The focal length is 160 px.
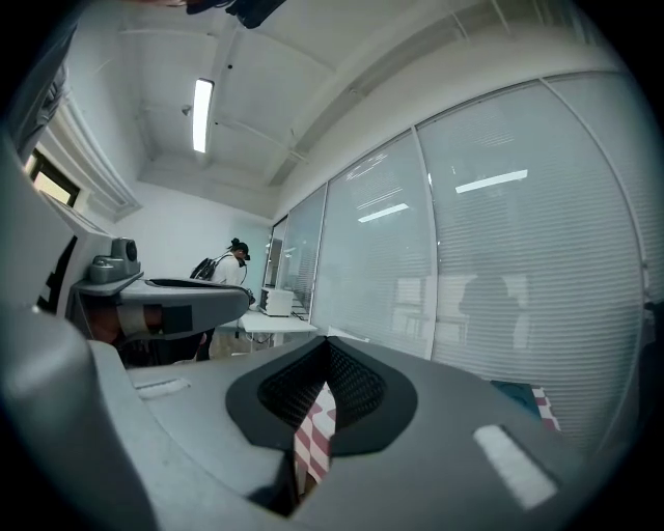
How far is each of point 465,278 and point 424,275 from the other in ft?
0.66

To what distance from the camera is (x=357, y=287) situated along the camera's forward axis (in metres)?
1.08

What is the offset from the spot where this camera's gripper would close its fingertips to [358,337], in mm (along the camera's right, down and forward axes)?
(172, 444, 874)

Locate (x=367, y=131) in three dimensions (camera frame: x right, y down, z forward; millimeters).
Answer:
(342, -1320, 1283)

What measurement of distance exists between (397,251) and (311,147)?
7.977ft

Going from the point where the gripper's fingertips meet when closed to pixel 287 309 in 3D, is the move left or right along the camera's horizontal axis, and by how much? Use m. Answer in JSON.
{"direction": "left", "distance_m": 0.445}

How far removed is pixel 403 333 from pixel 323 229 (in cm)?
115.9

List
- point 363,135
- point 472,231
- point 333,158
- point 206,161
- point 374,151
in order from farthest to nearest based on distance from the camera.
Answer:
1. point 206,161
2. point 333,158
3. point 363,135
4. point 374,151
5. point 472,231

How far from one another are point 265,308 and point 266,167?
2692 millimetres

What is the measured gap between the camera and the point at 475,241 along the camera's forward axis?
57.6 cm

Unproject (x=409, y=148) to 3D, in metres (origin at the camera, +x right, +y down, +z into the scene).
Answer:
(0.544, -0.822, 0.920)

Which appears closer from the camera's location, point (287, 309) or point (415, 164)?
point (415, 164)

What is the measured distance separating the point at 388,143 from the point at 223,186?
2976 mm

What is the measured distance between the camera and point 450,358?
55.6 cm

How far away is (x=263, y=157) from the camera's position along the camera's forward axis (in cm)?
240.8

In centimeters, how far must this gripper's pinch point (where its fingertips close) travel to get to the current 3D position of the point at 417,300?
79.4

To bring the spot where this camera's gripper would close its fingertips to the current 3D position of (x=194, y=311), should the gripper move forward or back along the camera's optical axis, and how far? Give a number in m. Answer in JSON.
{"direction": "back", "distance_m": 0.029}

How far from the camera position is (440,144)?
2.421ft

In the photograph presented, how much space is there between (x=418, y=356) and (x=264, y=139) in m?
3.24

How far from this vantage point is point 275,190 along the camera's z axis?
122.60 inches

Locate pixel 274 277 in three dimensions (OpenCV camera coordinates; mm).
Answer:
(-1053, 258, 2691)

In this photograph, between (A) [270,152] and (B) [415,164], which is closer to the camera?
(B) [415,164]

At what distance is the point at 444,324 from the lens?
623 millimetres

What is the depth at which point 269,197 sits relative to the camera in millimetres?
3031

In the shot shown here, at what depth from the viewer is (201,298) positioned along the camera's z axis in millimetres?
84

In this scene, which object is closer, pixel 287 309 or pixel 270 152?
pixel 287 309

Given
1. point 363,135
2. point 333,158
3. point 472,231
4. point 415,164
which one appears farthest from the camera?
point 333,158
